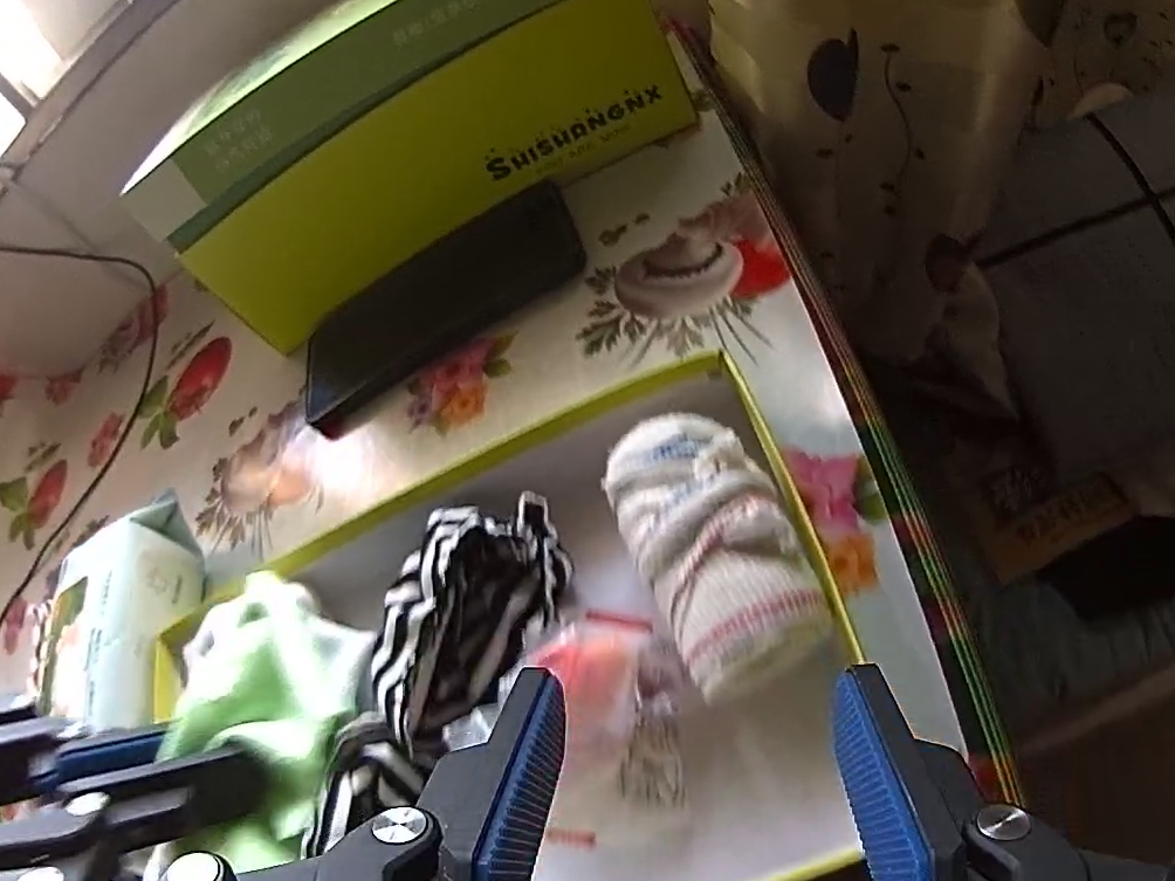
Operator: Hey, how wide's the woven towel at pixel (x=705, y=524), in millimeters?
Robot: 41 mm
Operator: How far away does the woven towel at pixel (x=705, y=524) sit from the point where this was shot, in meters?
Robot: 0.185 m
